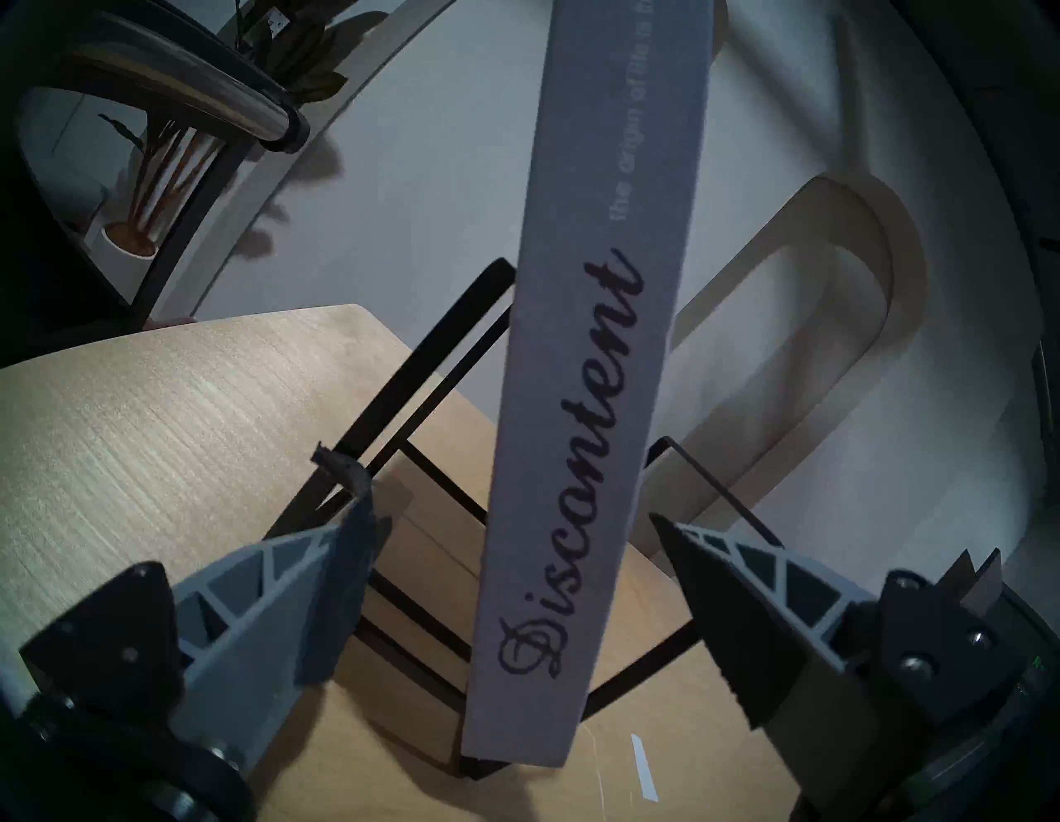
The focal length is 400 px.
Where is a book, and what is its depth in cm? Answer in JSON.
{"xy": [579, 437], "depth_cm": 7.8}
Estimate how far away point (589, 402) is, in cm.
7.6
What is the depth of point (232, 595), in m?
0.07
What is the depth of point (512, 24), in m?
1.16
